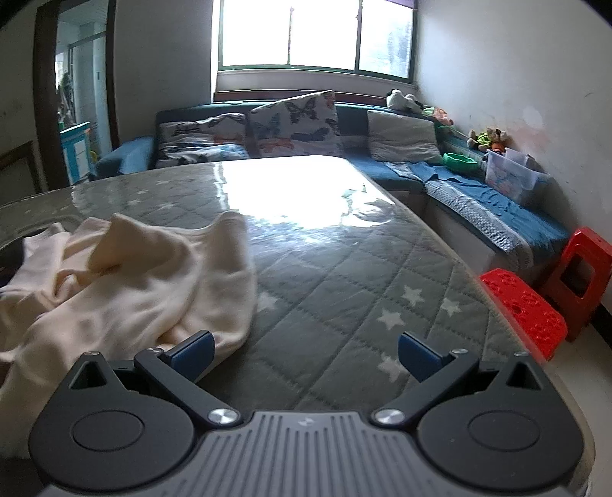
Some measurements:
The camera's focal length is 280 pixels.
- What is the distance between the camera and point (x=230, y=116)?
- It's about 172.4 centimeters away.
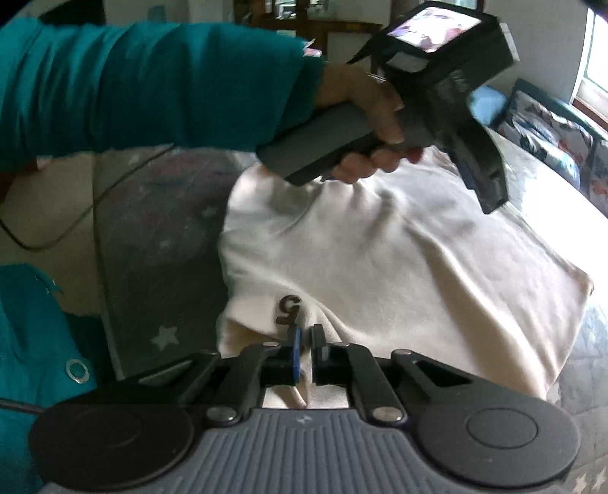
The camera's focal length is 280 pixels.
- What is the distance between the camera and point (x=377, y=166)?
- It's about 19.5 centimeters away.
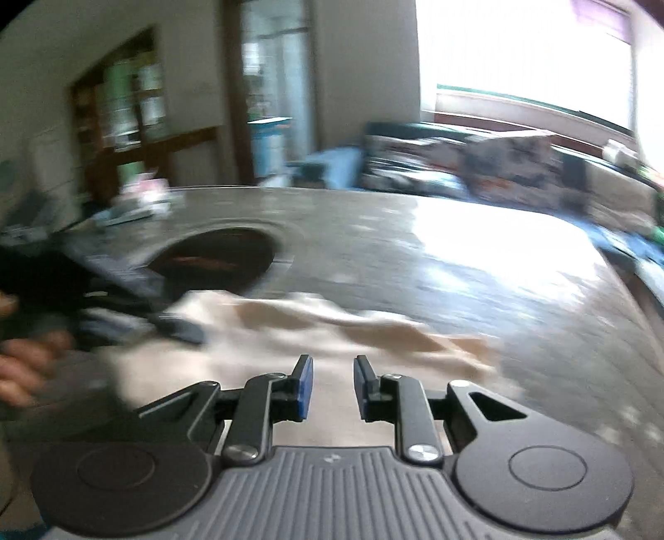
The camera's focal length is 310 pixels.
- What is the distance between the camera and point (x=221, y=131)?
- It's about 234.4 centimeters away.
